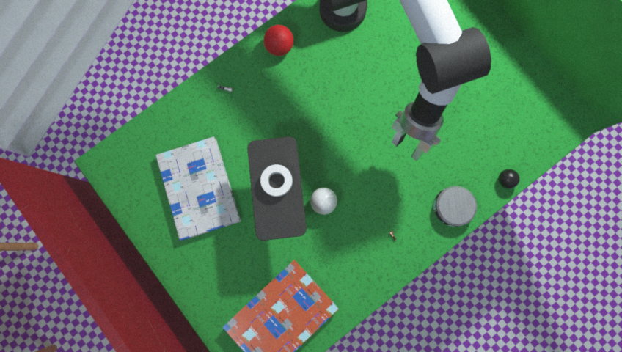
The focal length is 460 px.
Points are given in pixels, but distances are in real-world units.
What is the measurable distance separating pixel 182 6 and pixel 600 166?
175.5 cm

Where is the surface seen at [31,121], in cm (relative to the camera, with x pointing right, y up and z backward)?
(-108.5, 21.2, -180.6)

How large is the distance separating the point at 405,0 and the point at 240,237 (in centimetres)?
57.7

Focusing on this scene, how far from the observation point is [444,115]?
3.421 ft

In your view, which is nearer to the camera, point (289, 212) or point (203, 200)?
point (289, 212)

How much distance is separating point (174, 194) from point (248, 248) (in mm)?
196

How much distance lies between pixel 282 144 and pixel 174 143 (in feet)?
0.918

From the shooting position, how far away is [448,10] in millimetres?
721

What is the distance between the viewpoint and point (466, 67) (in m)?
0.718

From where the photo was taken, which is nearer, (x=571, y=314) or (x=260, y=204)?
(x=260, y=204)

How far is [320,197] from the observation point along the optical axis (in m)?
0.961

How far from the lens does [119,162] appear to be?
103.0cm

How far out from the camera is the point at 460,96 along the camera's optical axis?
104.9 cm

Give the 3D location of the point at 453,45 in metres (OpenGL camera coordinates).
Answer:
(0.220, 0.200, -0.716)

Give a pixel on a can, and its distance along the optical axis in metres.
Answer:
[455, 206], 0.978 metres

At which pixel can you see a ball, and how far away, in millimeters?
(508, 178), 980 millimeters

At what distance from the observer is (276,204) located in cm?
89.0

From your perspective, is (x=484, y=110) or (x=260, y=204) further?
(x=484, y=110)

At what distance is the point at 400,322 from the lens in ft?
5.572
